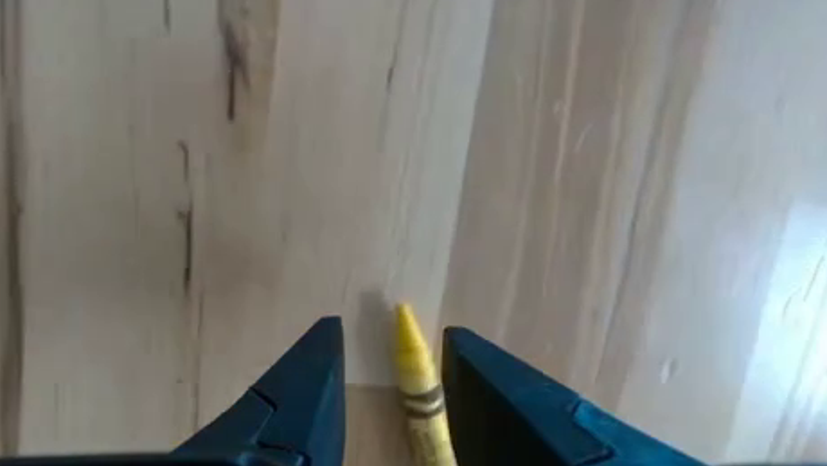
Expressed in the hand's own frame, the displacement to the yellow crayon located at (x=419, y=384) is 0 centimeters right, 2 centimeters down and 2 centimeters forward.
